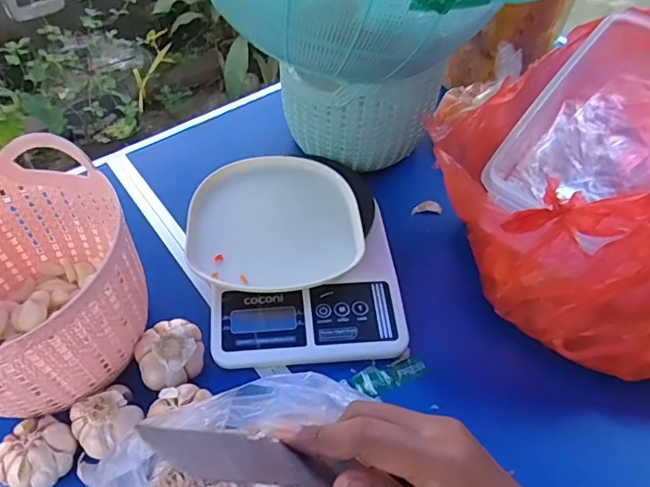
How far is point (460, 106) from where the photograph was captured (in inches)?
22.46

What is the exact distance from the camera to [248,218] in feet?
1.513

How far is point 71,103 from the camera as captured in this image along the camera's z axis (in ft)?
4.391

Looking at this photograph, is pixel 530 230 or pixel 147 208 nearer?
pixel 530 230

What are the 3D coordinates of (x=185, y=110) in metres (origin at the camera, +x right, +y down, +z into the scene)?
(-0.446, -0.422, 1.632)

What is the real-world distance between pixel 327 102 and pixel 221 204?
13.5cm

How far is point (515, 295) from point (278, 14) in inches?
10.60

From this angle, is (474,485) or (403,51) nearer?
(474,485)

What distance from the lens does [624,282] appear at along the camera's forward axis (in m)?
0.345

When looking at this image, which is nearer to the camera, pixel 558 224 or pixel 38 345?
pixel 38 345

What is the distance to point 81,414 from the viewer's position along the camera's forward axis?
352 millimetres

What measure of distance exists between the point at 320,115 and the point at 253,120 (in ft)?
0.386

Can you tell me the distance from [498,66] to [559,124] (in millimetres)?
116

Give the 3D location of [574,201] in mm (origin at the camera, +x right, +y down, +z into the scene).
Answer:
(163, -27, 348)

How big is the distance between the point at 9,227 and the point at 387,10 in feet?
1.149

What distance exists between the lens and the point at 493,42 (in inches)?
22.13

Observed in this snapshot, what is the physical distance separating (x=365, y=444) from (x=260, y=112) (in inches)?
16.96

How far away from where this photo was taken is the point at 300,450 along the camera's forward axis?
242mm

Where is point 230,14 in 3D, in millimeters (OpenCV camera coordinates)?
(-74, -176, 400)

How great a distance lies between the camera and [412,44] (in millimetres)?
389

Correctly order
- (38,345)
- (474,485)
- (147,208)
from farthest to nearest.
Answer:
(147,208) > (38,345) > (474,485)

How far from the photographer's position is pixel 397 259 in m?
0.536

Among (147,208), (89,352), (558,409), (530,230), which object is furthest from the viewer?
(147,208)
